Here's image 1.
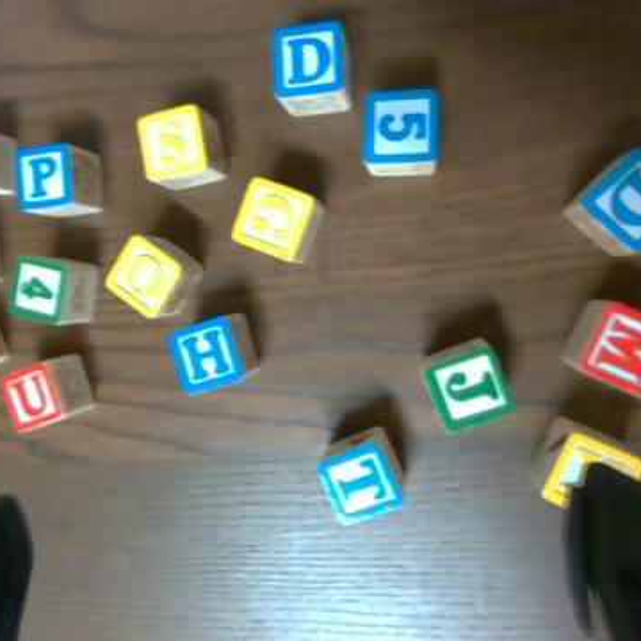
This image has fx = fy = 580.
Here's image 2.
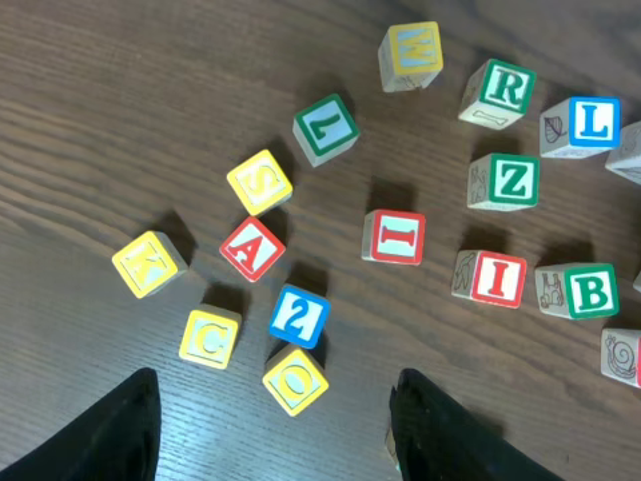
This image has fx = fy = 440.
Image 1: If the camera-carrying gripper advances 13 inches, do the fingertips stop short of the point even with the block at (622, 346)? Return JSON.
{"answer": false}
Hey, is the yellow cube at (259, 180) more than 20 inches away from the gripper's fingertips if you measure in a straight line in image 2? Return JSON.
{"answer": false}
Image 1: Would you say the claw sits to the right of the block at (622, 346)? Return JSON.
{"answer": false}
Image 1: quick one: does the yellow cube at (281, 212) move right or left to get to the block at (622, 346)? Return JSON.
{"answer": "right"}
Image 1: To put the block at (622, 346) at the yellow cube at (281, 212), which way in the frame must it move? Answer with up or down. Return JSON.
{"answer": "up"}
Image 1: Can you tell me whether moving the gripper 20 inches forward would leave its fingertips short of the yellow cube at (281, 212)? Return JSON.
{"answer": false}
